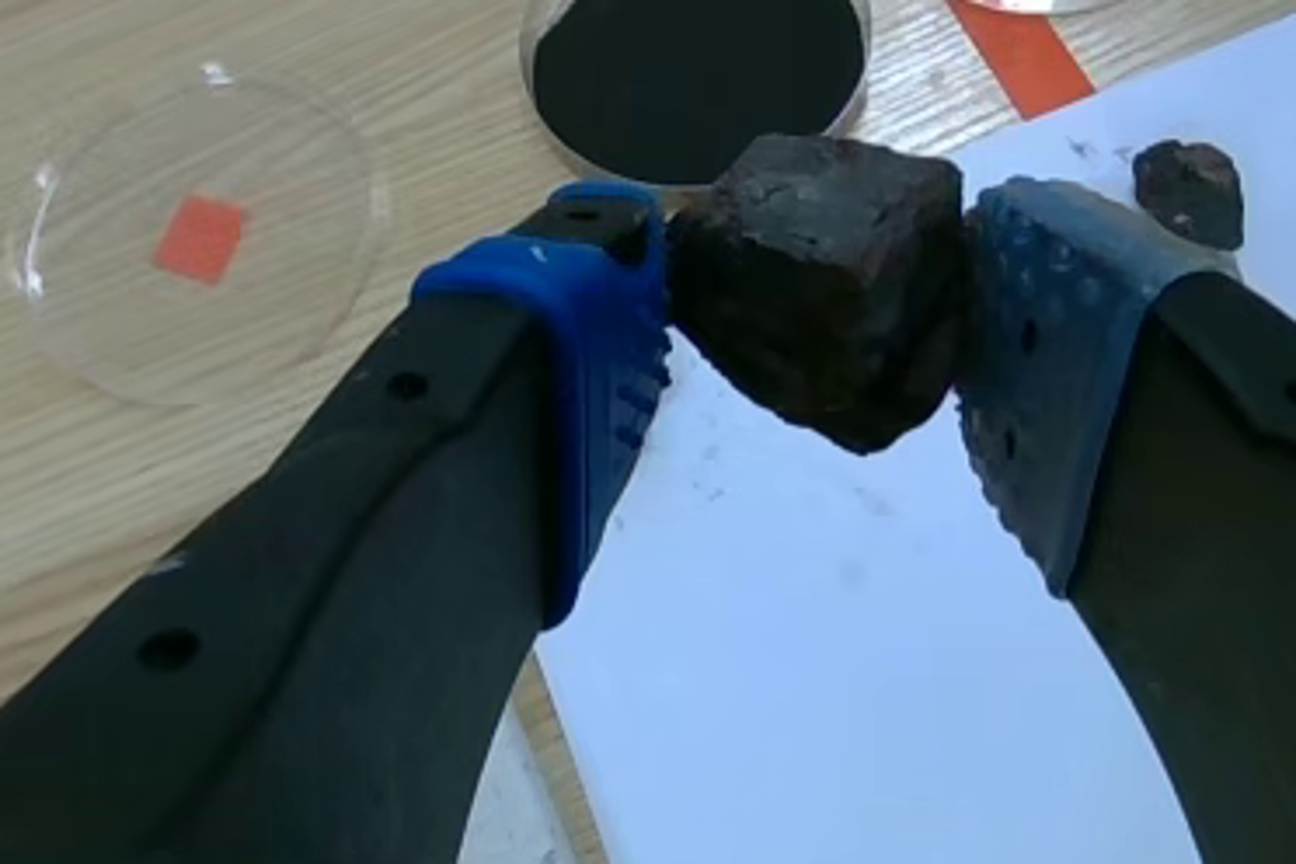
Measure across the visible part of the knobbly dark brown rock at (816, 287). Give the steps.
True span ≈ 3.2 cm
Opposite edges: (816, 141), (816, 430)
Span in the image = 430 - 141 = 289 px
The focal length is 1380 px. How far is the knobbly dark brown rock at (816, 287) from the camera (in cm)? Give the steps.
Depth = focal length × true span / span in the image = 1380 × 3.2 / 289 = 15.3 cm
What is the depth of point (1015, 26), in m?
0.35
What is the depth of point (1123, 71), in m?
0.34
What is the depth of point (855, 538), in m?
0.29
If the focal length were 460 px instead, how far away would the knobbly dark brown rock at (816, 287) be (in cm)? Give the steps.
Depth = focal length × true span / span in the image = 460 × 3.2 / 289 = 5.1 cm
